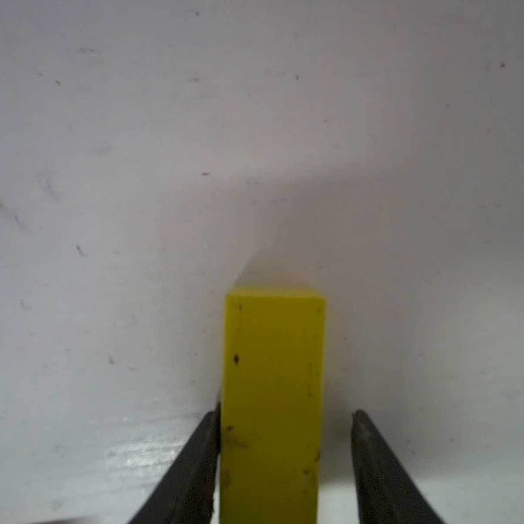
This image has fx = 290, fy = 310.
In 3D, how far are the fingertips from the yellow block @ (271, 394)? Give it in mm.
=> about 31 mm
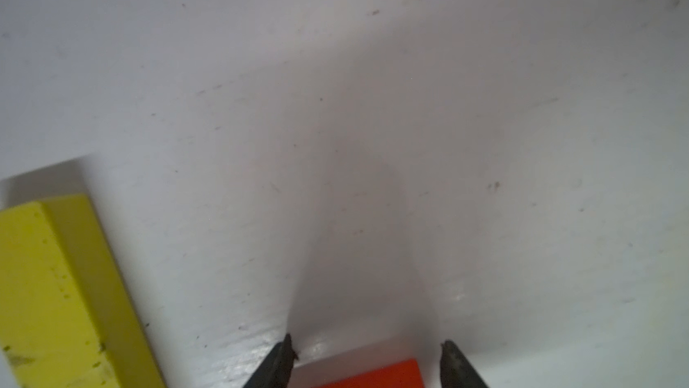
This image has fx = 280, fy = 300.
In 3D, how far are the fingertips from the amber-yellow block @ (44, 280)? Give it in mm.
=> about 94 mm
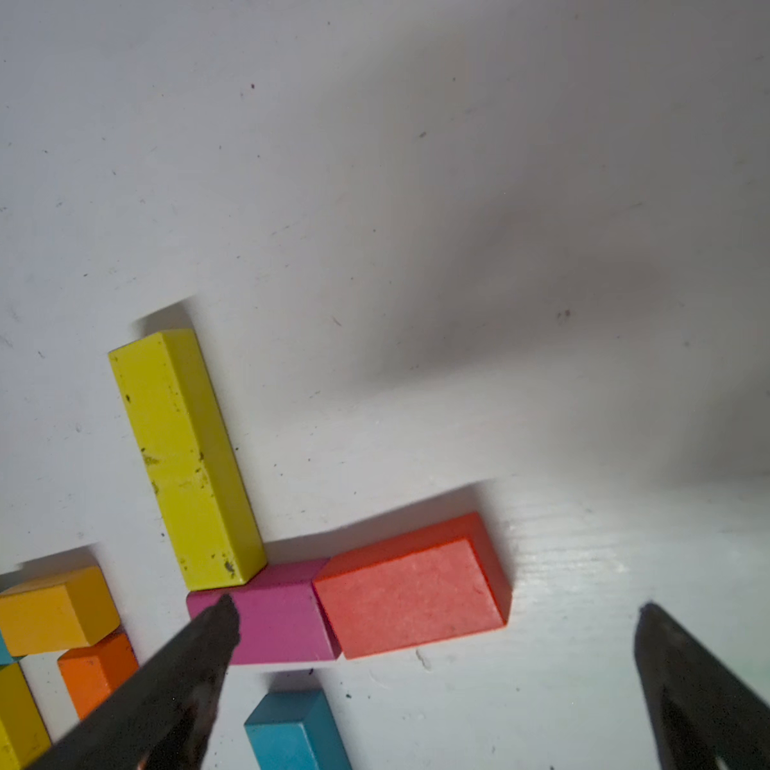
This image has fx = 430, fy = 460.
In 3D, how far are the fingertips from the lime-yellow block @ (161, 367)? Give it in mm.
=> about 118 mm
